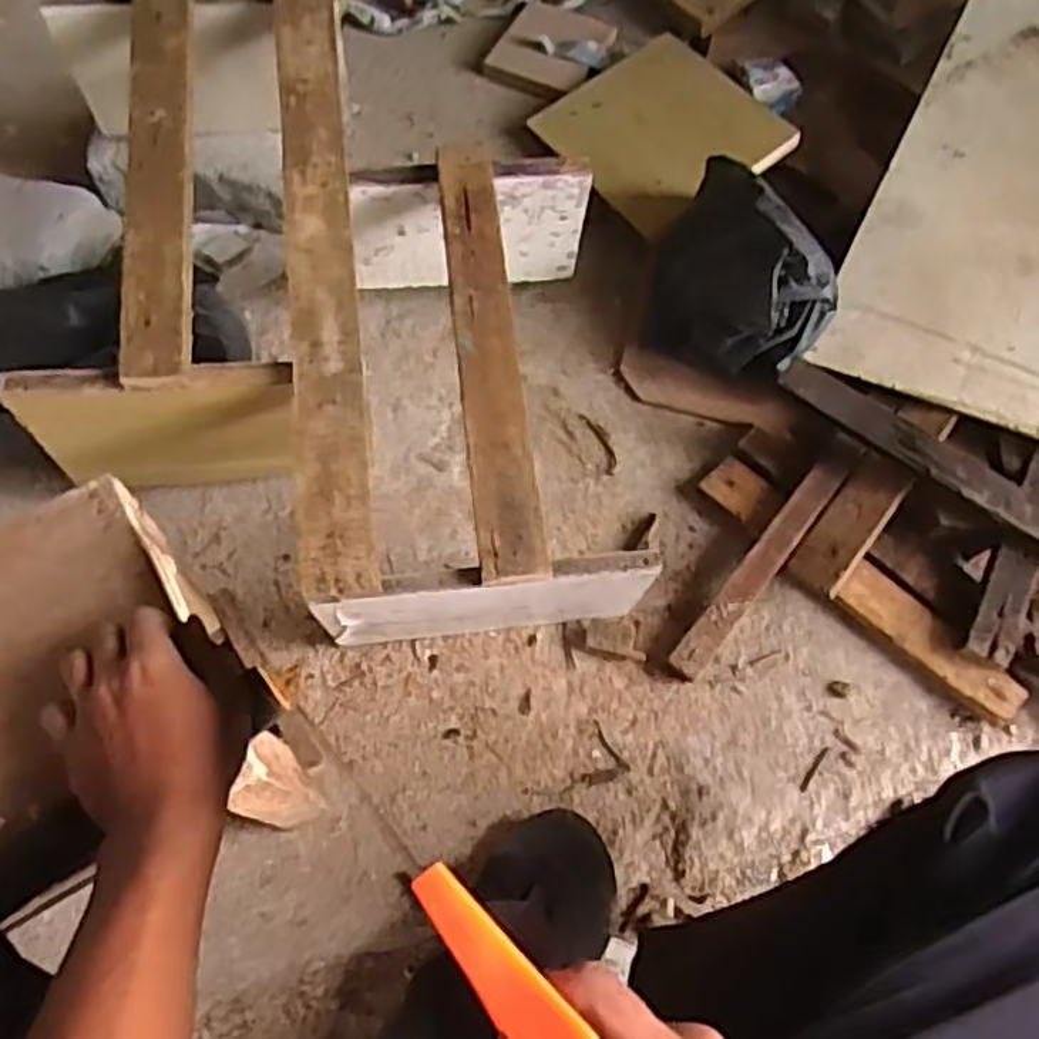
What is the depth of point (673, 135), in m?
0.939
